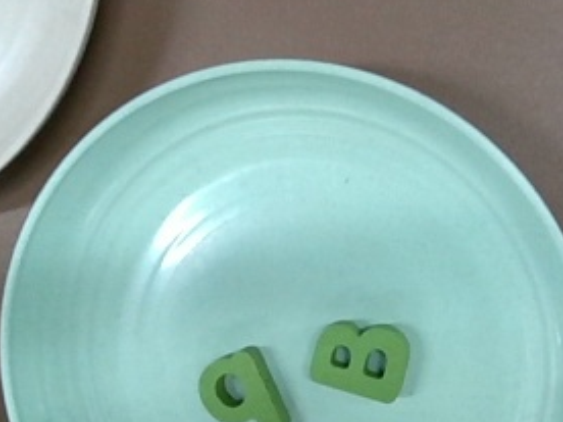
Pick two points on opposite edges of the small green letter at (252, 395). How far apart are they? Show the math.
True span: about 2.5 cm
Endpoints: (212, 414), (275, 385)
Apparent span = sqrt((275 - 212)^2 + (414 - 385)^2) = 69 px
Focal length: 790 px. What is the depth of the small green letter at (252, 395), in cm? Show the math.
Depth = focal length * true span / apparent span = 790 * 2.5 / 69 = 28.6 cm
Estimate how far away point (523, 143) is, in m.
0.26
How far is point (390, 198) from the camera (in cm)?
25.8
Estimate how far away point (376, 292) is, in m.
0.26
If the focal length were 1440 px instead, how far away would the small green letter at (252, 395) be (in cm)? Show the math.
Depth = focal length * true span / apparent span = 1440 * 2.5 / 69 = 52.2 cm
